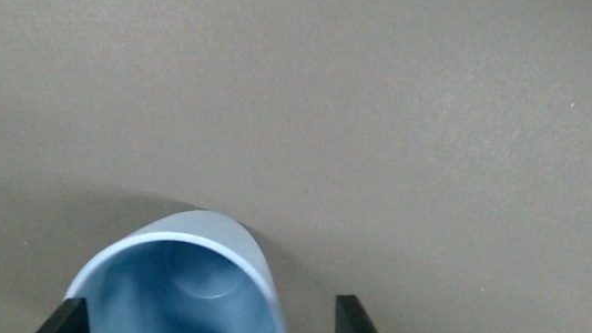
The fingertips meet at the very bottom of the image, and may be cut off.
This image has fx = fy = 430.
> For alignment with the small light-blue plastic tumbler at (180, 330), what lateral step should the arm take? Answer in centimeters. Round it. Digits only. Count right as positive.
-2
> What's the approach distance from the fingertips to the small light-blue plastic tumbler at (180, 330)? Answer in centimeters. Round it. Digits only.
5
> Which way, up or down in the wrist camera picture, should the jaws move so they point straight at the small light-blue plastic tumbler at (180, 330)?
down
